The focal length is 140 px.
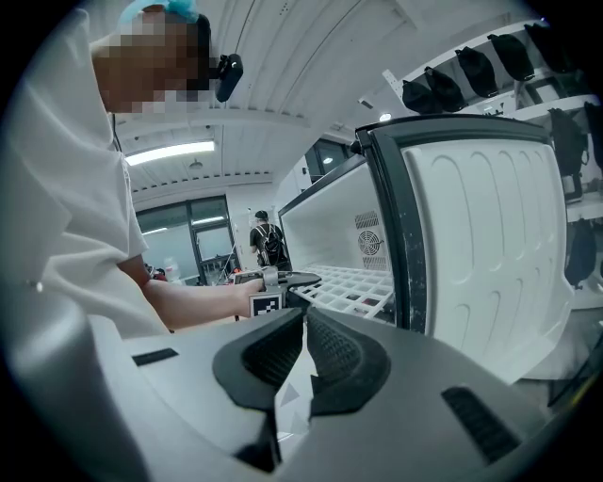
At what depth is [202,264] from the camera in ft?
8.90

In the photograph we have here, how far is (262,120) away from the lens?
149.9 cm

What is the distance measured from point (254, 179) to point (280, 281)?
3.48 m

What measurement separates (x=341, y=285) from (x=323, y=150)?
5.43m

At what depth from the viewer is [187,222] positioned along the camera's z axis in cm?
264.7

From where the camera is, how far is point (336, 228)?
55.8cm

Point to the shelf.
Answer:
(353, 285)

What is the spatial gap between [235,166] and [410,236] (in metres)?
3.30

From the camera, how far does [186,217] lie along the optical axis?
8.681ft

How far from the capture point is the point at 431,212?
0.11 m

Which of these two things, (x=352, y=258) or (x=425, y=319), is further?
(x=352, y=258)

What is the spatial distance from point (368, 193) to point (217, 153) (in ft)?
8.99

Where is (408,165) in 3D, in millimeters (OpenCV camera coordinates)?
(106, -75, 115)

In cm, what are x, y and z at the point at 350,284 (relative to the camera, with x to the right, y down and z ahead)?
(9.4, 9.2, 27.4)

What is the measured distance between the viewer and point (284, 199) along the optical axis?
3.56 metres

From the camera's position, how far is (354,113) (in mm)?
3531

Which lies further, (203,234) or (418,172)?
(203,234)

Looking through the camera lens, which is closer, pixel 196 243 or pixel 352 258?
pixel 352 258
